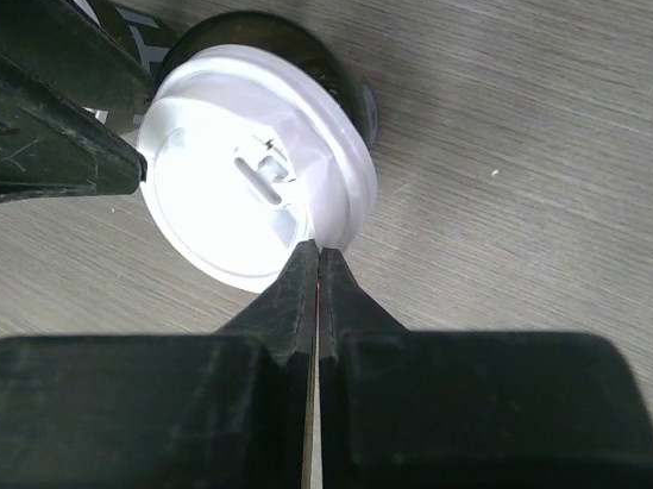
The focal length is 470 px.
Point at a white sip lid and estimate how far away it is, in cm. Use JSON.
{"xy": [259, 164], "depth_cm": 13.8}
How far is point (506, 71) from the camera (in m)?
0.224
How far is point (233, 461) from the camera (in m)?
0.034
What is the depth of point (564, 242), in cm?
23.4
